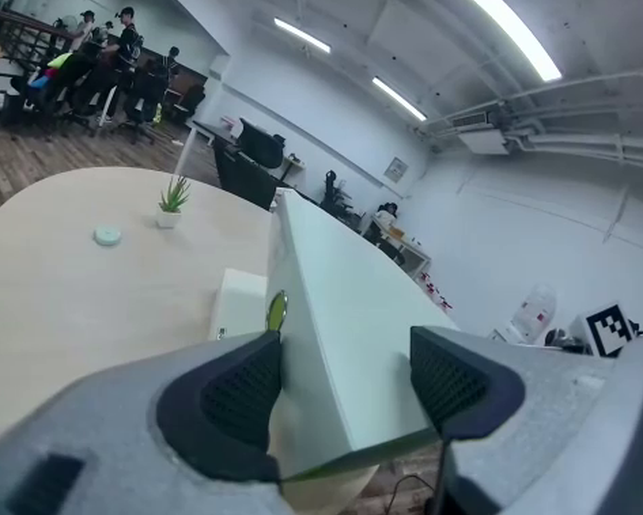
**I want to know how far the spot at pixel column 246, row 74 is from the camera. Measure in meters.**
3.658 m.

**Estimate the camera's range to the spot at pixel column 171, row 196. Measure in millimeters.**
407 mm.

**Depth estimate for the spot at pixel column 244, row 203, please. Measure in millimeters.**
848 mm.

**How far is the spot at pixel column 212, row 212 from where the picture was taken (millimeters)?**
632 mm.

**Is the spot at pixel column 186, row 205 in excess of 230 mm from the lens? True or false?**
True.

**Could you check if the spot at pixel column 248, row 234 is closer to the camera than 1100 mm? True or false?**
True.

